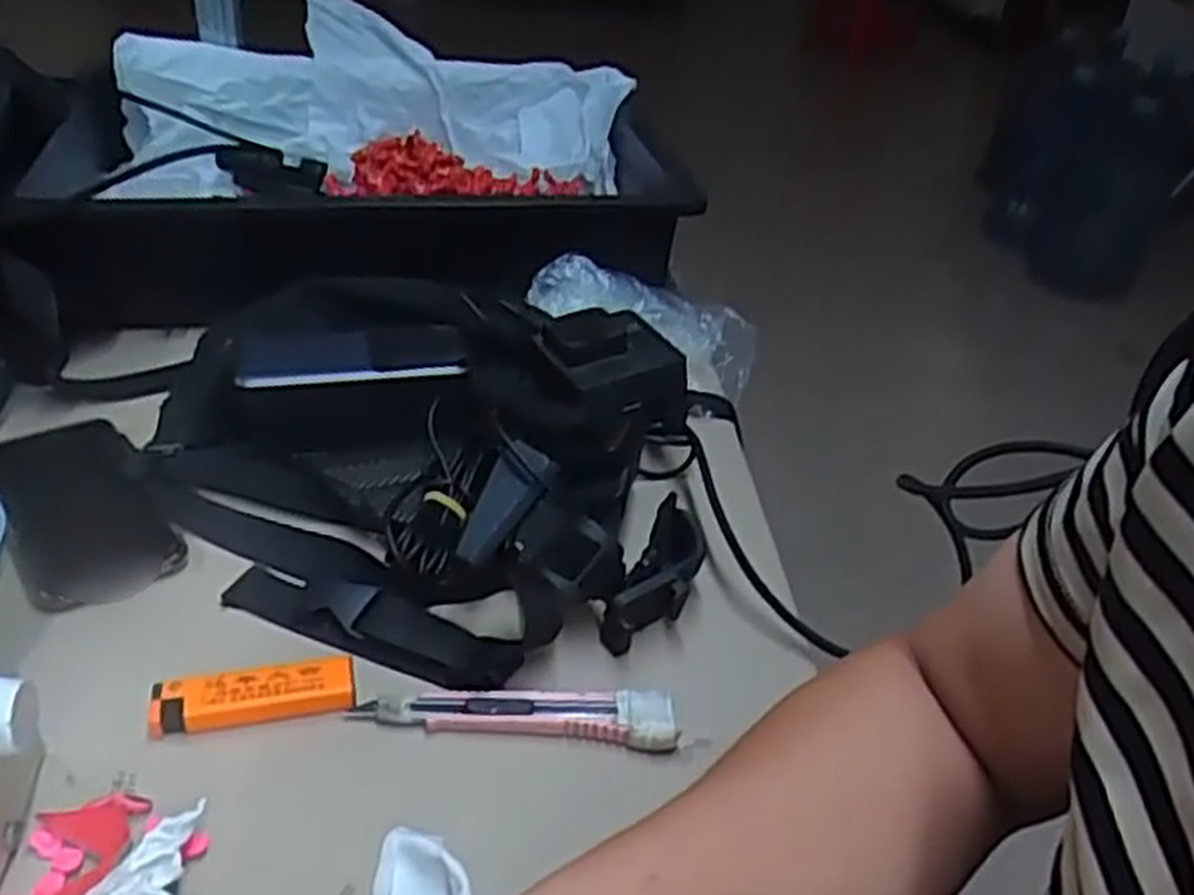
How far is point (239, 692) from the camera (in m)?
0.41
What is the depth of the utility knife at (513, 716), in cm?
42.9
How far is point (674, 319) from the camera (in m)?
0.66
